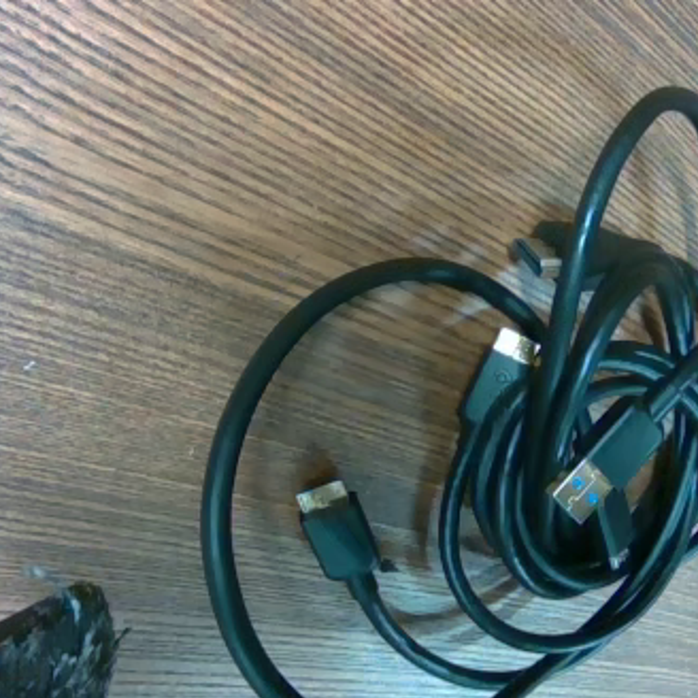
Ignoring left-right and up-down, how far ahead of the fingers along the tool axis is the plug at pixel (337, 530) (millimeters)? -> around 66 millimeters
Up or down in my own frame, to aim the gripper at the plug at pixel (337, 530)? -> down
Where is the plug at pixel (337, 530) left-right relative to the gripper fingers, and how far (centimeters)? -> 2.7 centimeters to the left
